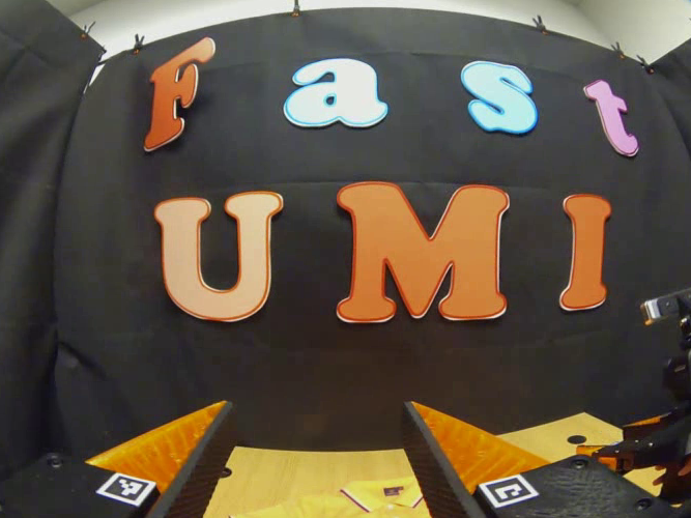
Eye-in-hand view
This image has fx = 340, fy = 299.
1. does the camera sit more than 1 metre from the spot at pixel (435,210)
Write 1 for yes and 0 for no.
0
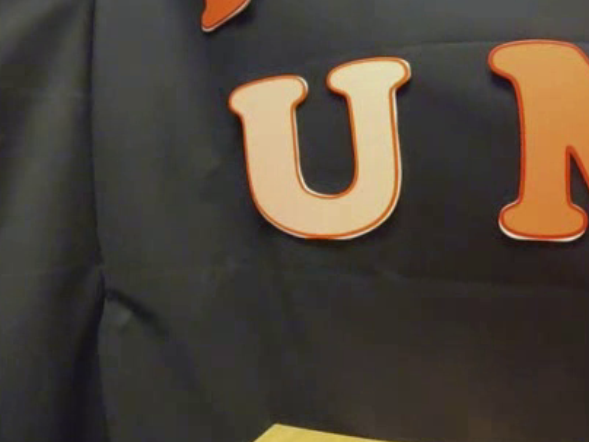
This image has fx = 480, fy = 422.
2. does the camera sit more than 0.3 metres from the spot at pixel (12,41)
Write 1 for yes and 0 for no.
1
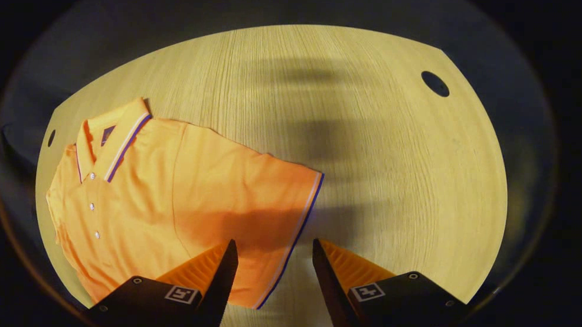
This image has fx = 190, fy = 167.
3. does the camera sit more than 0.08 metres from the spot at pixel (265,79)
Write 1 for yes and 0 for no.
1
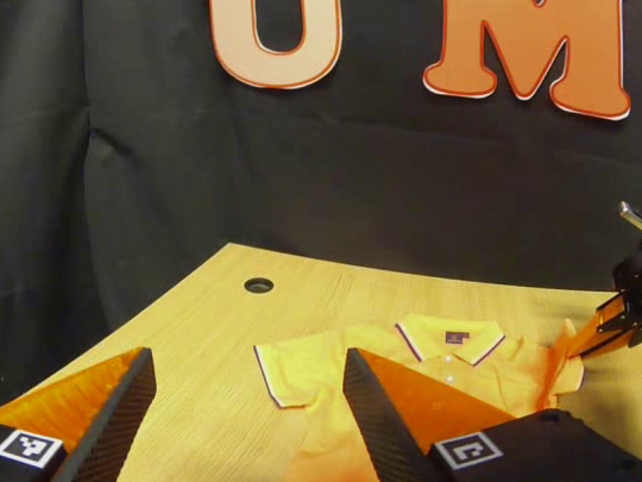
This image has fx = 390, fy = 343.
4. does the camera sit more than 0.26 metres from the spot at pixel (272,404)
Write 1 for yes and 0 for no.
1
